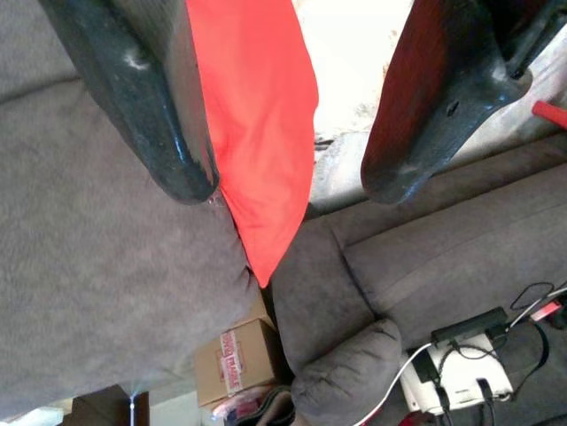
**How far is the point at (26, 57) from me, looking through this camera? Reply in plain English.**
The camera sees the point at (26, 57) at a depth of 0.244 meters.

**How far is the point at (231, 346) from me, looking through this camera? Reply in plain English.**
The camera sees the point at (231, 346) at a depth of 1.055 meters.

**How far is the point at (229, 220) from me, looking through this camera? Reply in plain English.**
The camera sees the point at (229, 220) at a depth of 0.314 meters.

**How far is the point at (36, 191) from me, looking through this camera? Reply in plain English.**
The camera sees the point at (36, 191) at a depth of 0.232 meters.

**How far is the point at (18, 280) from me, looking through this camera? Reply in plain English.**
The camera sees the point at (18, 280) at a depth of 0.242 meters.

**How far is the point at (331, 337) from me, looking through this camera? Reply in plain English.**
The camera sees the point at (331, 337) at a depth of 0.841 meters.

